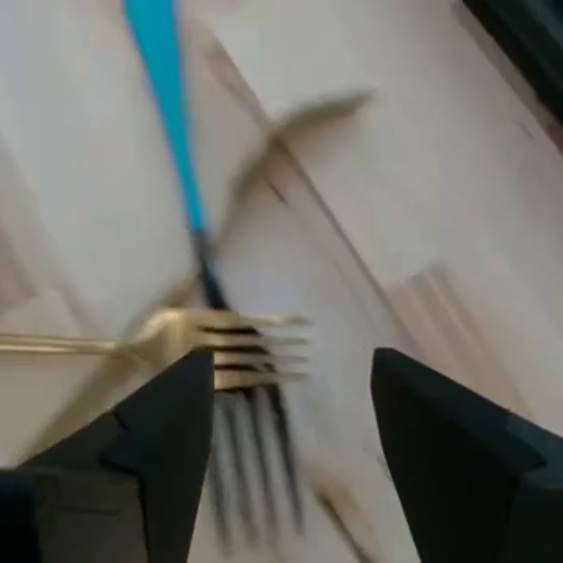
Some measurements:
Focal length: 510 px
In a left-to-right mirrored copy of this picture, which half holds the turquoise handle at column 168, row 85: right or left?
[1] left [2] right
2
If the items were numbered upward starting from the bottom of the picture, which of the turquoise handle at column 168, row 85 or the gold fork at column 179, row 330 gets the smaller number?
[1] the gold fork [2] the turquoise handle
1
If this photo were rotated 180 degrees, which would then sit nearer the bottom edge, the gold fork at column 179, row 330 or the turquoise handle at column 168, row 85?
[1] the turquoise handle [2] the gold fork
1
